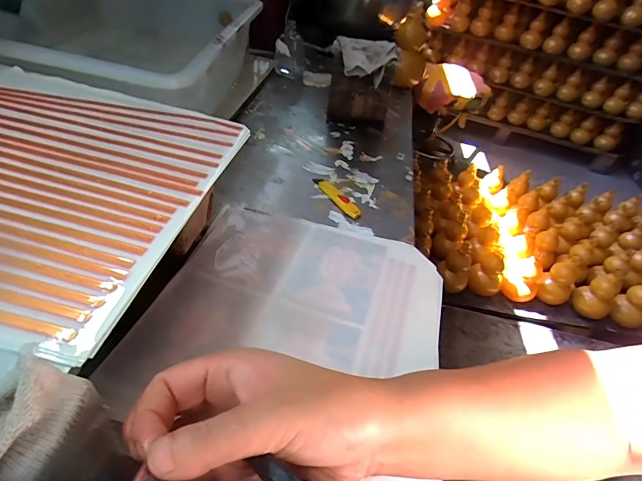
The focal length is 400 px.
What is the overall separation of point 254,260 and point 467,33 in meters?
1.896

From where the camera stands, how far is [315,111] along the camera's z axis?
0.819m

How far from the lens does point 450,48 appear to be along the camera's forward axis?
202.2cm

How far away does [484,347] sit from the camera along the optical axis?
104.1cm

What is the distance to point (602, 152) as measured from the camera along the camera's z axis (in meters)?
2.036

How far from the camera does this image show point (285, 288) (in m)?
0.444

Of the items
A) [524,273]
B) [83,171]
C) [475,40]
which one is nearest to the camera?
[83,171]

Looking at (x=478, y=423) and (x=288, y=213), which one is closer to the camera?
(x=478, y=423)

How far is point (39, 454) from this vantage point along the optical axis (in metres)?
0.166

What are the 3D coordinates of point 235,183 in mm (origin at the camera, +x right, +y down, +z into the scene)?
(-127, -84, 590)

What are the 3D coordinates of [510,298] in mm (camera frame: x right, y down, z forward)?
(545, 166, 1145)

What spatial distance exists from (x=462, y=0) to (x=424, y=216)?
1214 mm

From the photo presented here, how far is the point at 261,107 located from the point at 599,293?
3.409 feet

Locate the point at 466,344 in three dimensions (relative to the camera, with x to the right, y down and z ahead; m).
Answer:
(0.381, 0.271, 1.039)

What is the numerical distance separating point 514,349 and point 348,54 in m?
0.852

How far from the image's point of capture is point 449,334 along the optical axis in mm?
1054

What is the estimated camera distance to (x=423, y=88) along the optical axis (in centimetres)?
155.3

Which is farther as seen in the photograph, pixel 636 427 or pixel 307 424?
pixel 636 427

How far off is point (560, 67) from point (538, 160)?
19.18 inches

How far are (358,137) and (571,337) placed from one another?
0.854m

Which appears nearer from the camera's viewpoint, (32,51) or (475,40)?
(32,51)

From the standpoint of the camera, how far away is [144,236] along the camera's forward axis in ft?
0.951

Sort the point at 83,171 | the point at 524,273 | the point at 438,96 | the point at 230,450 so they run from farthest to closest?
the point at 438,96, the point at 524,273, the point at 83,171, the point at 230,450
